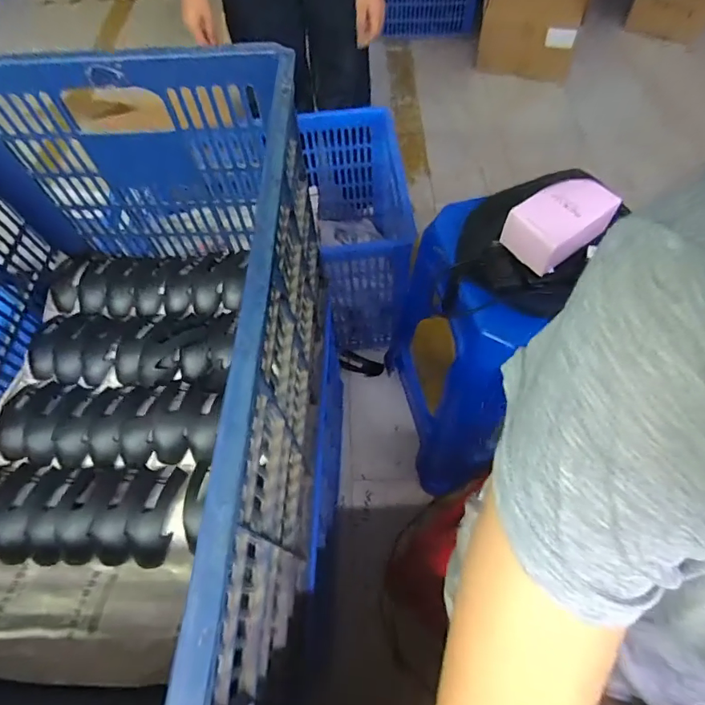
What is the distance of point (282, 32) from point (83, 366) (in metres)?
0.95

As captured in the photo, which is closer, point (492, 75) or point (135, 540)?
point (135, 540)

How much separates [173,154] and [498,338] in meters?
0.51

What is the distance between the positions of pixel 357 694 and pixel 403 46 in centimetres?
237.2

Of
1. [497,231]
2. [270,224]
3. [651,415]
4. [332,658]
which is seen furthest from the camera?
[332,658]

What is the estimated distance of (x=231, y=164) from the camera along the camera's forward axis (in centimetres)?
63.4

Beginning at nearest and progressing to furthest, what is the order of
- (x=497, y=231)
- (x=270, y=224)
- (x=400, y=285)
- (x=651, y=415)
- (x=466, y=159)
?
(x=651, y=415)
(x=270, y=224)
(x=497, y=231)
(x=400, y=285)
(x=466, y=159)

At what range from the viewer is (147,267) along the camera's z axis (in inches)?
30.23

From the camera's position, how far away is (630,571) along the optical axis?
15.9 centimetres

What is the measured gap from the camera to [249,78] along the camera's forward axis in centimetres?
52.9

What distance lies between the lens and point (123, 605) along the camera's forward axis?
1.715 feet

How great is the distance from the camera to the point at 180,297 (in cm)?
73.4

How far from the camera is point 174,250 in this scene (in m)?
0.78

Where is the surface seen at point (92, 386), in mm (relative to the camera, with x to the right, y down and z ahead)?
(-381, 51, 670)

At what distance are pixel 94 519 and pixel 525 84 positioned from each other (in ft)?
7.26

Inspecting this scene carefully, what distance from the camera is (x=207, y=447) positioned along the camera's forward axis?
2.034 feet

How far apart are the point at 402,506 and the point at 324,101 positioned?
108.4cm

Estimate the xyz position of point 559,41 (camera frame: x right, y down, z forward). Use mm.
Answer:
(822, -1236, 1812)

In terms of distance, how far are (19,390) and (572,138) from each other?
1.98 meters

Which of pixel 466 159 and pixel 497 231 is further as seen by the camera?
pixel 466 159

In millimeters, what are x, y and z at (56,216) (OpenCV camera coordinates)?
(-459, -212, 711)

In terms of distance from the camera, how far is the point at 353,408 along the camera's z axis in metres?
1.22

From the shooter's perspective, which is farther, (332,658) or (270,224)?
(332,658)
